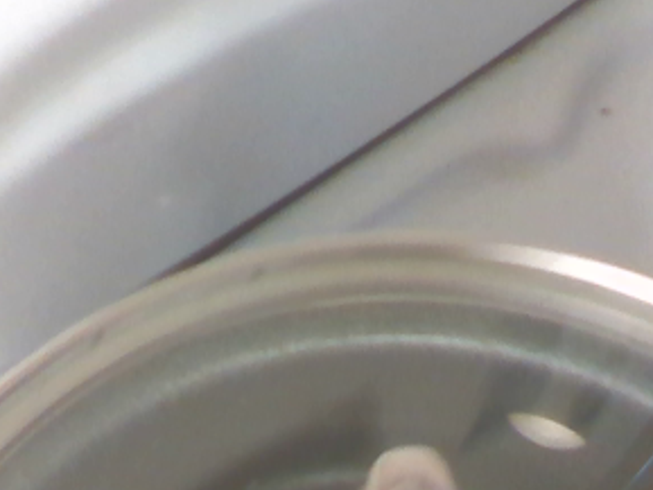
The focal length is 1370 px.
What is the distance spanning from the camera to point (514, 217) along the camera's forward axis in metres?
0.33

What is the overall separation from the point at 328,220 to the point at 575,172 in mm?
59

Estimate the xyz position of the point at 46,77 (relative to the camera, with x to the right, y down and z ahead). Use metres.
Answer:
(-0.050, -0.030, 0.240)

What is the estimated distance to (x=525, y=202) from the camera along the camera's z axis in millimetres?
331

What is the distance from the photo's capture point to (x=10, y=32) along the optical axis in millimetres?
226

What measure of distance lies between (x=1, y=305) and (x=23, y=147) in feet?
0.16

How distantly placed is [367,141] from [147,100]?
81mm

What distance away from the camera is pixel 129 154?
27.4 cm

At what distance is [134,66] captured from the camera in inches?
9.93

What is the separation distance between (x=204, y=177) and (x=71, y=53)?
0.07 metres

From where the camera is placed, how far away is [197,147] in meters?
0.29

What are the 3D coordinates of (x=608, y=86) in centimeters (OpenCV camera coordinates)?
(6.7, -3.8, 33.8)

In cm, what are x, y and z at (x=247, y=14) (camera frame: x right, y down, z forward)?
(-1.5, -4.4, 26.2)

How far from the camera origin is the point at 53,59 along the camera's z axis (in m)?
0.24

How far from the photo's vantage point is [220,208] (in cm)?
31.3

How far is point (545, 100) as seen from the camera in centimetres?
33.7
